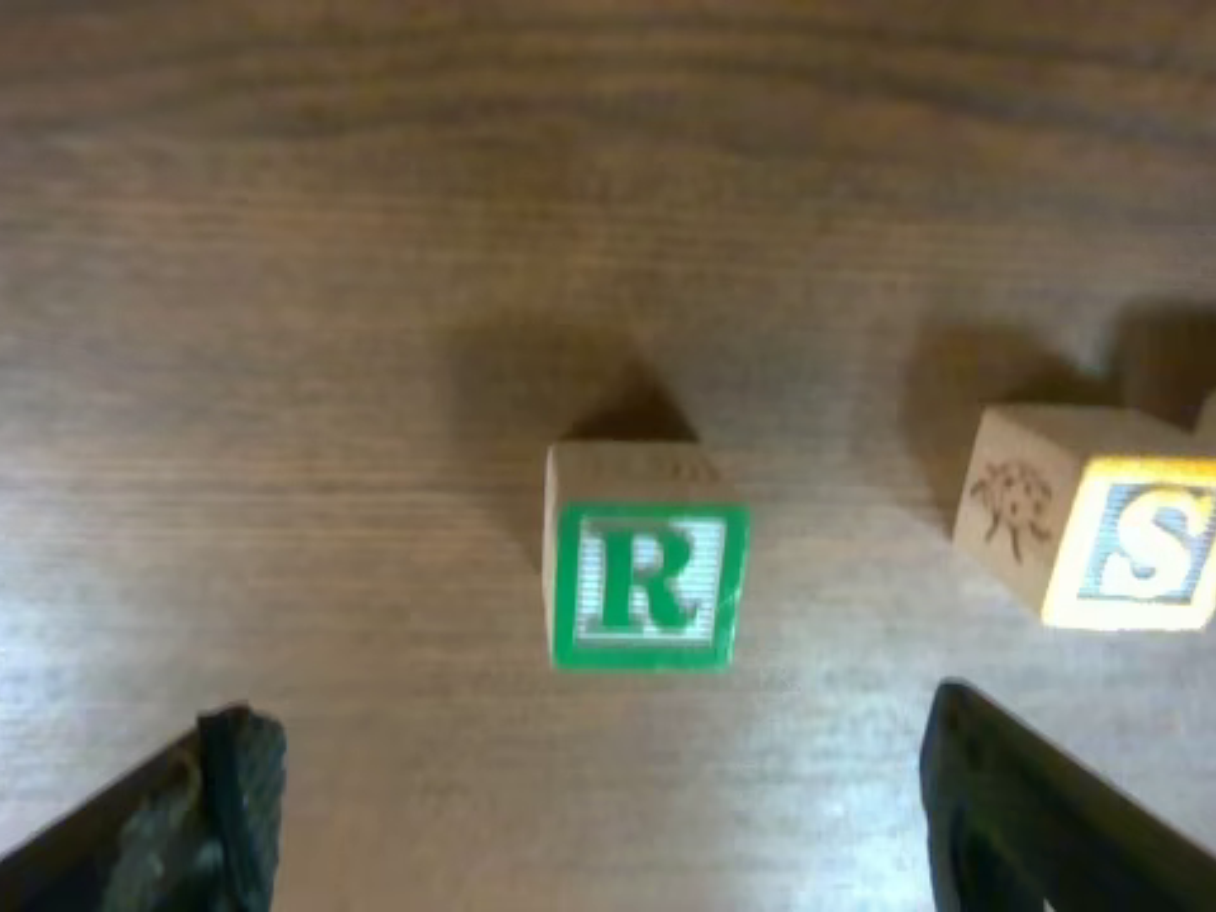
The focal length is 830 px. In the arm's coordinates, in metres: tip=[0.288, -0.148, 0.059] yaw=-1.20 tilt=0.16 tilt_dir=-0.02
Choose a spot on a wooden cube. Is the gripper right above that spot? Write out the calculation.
Wooden cube: pixel (1105, 505)
Spot straight below the gripper: (553, 595)
Offset right in the image ≈ 0.089 m
Offset up in the image ≈ 0.015 m
Image right, in the arm's axes = (cos(yaw), sin(yaw)) = (cos(-1.20), sin(-1.20)) = (0.362, -0.932)
Image up, in the arm's axes = (-sin(yaw), cos(yaw)) = (0.932, 0.362)
Move = offset right × image right + offset up × image up = 0.089 × (0.362, -0.932) + 0.015 × (0.932, 0.362) = (0.046, -0.078) m
New position = tip + move = (0.288, -0.148) + (0.046, -0.078) = (0.334, -0.226) m
Distance to move = √(0.046² + (-0.078)²) = 0.091 m
Lined up (within 0.02 m)? 0.091 ≥ 0.02, so no
